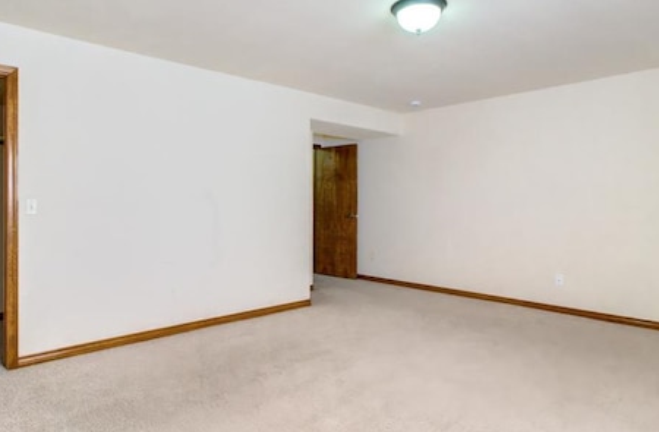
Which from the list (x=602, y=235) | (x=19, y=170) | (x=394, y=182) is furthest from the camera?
(x=394, y=182)

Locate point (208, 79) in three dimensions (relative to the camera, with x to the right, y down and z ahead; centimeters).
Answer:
(-112, -126, 403)

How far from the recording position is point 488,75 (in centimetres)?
435

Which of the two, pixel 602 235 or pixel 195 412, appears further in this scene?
pixel 602 235

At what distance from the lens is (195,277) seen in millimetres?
3987

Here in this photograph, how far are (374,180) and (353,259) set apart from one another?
1243 millimetres

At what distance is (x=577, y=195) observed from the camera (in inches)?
189

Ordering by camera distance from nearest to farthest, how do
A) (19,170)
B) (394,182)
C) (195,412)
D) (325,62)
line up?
(195,412)
(19,170)
(325,62)
(394,182)

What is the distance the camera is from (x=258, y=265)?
178 inches

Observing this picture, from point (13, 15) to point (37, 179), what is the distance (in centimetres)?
109

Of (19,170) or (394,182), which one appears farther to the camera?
(394,182)

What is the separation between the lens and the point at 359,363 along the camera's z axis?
127 inches

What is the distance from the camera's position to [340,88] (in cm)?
476

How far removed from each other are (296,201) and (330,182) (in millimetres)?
2294

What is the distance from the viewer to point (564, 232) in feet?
16.1

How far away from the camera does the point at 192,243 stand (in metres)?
3.96

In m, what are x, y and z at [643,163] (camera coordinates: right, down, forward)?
(2.94, -0.50, 4.41)

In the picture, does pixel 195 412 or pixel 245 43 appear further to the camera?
pixel 245 43

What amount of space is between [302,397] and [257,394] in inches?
10.7

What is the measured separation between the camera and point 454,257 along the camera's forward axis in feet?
18.8

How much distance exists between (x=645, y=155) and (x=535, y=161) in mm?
973

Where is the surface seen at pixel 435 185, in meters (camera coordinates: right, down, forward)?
(1.36, -0.40, 5.89)

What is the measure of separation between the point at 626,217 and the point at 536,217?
0.81 metres
